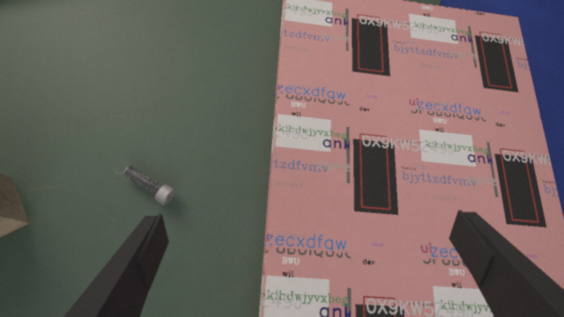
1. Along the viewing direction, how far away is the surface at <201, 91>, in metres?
0.193m.
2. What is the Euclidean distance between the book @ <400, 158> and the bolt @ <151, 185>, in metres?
About 0.131m apart.
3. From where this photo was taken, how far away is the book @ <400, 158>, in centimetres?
Around 17.6cm.
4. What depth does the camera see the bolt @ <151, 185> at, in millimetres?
Approximately 165mm.
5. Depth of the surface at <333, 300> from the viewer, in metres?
Around 0.149m.
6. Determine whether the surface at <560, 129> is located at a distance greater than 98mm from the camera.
yes
